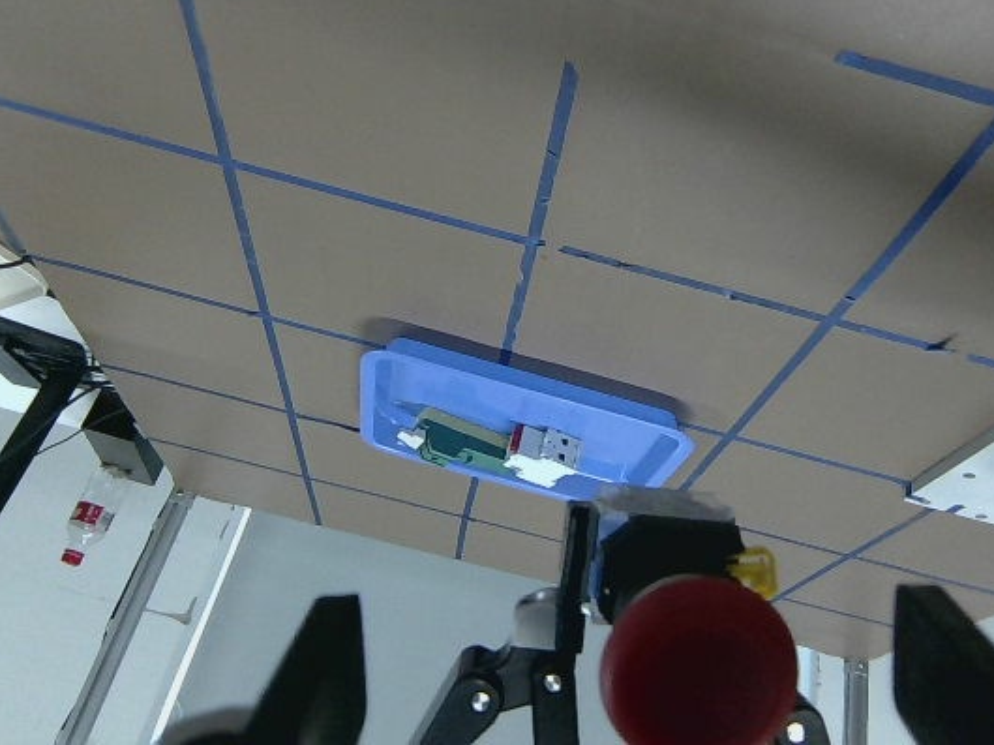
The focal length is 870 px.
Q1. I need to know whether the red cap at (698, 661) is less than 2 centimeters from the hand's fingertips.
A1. no

